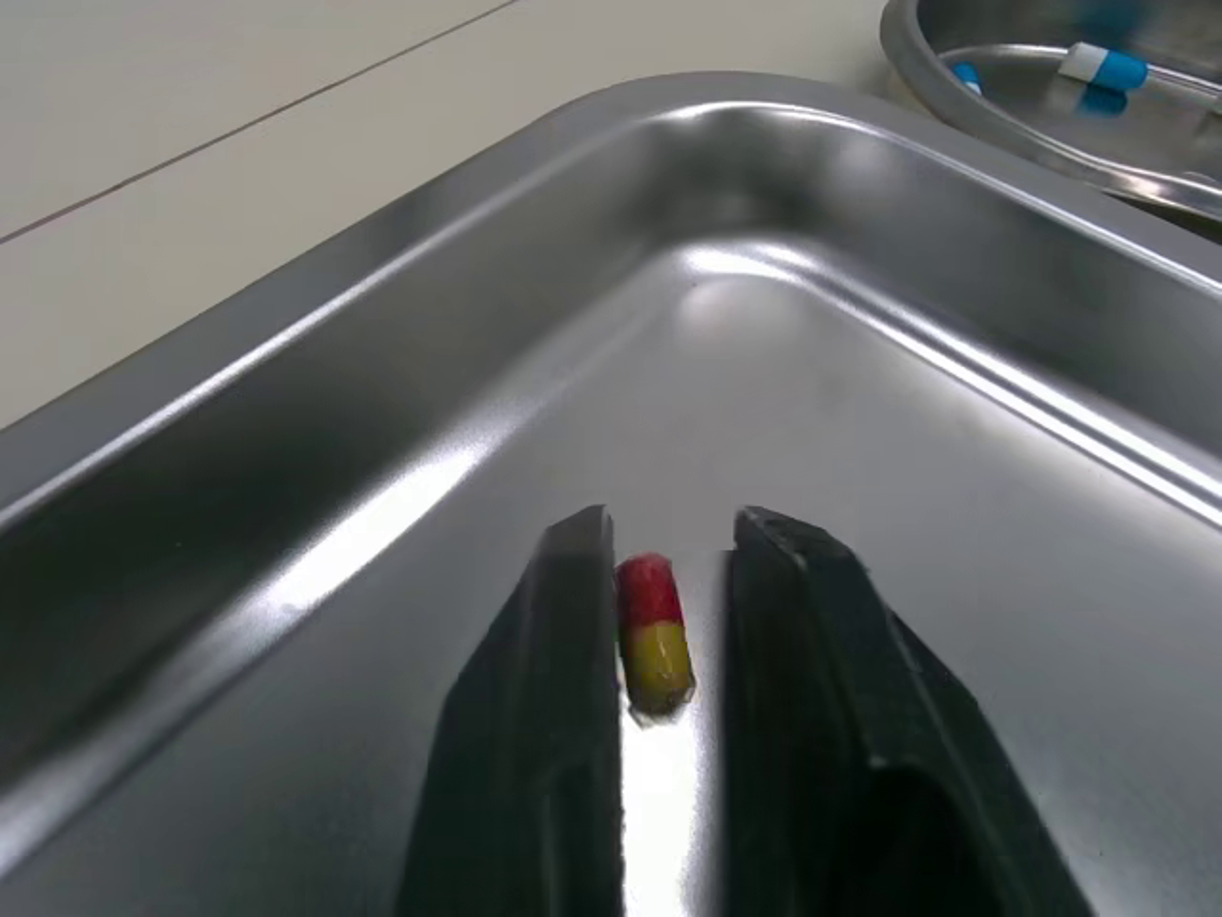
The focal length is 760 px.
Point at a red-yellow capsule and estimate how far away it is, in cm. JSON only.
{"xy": [659, 677], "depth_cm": 8.9}
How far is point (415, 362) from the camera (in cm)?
10.3
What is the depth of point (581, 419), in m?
0.117
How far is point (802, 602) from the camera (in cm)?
7.4
